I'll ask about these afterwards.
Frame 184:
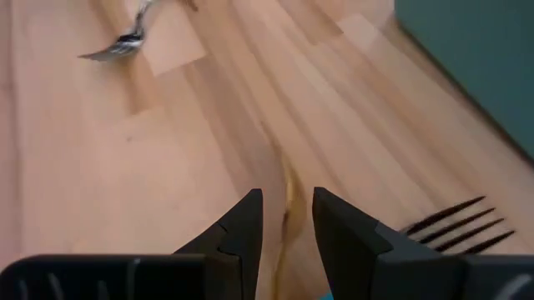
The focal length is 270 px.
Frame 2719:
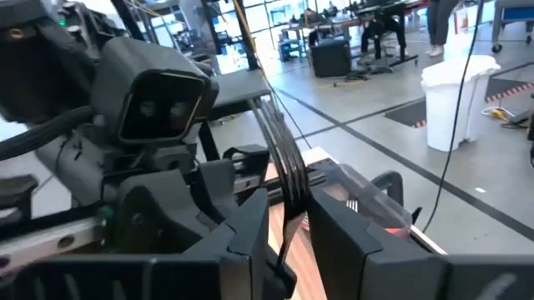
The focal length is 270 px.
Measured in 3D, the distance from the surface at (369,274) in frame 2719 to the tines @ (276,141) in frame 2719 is 2 inches.
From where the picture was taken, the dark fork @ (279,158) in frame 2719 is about 4 inches away.
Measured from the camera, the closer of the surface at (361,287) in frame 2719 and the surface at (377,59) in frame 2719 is the surface at (361,287) in frame 2719.
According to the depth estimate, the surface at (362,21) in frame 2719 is 174 inches from the camera.
